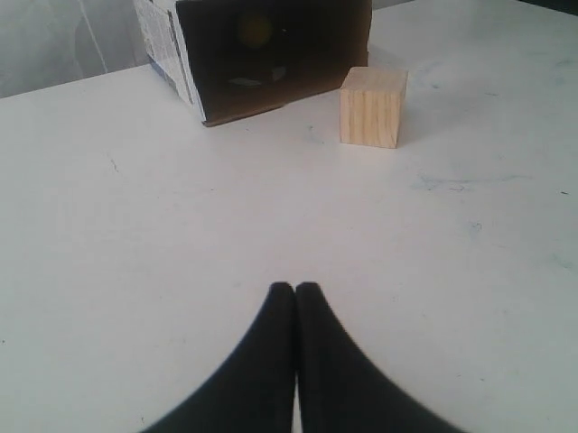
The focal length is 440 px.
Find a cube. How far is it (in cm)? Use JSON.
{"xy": [372, 90], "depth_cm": 43.1}
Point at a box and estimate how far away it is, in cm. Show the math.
Pixel: (231, 77)
Edge pixels: (152, 63), (367, 63)
Size in pixels = 367 - 152 = 215 px
True size ≈ 28.9 cm
Depth = focal length · true size / size in pixels = 440 · 28.9 / 215 = 59.1 cm
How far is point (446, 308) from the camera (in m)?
0.294
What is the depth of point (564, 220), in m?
0.357
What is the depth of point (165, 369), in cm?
26.8
